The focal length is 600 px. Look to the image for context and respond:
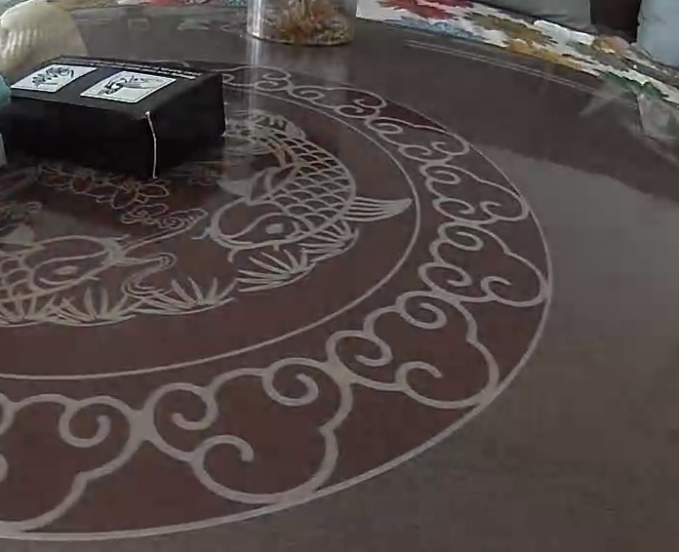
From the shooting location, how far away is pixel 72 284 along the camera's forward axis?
7.48 inches

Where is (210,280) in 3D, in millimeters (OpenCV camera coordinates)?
(-43, 1, 198)

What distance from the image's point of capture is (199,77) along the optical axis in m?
0.260

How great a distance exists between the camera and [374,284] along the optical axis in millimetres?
207

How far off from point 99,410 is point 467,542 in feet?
0.337

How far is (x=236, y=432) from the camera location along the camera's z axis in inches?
5.93

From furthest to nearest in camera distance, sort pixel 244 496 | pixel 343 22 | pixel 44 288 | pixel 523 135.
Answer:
pixel 343 22 → pixel 523 135 → pixel 44 288 → pixel 244 496

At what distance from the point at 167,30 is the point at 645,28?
3.719 feet

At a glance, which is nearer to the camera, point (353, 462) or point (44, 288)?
point (353, 462)

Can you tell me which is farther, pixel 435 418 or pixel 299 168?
pixel 299 168

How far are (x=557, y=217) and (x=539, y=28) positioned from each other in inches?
36.32

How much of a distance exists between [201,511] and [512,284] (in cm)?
14.3

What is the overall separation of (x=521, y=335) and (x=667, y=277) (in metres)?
0.108

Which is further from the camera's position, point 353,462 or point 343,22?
point 343,22

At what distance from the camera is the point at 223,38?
43.4 cm

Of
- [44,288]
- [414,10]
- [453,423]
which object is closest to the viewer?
[453,423]

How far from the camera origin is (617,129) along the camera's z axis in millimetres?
405

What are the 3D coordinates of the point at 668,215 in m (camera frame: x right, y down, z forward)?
(0.186, -0.046, 0.308)

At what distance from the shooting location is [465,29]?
33.59 inches

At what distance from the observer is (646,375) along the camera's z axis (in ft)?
0.637

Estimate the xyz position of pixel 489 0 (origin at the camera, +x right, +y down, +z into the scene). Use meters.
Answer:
(0.305, -0.580, 1.119)

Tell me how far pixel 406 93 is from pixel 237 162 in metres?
0.150

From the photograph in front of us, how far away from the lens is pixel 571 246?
252 mm
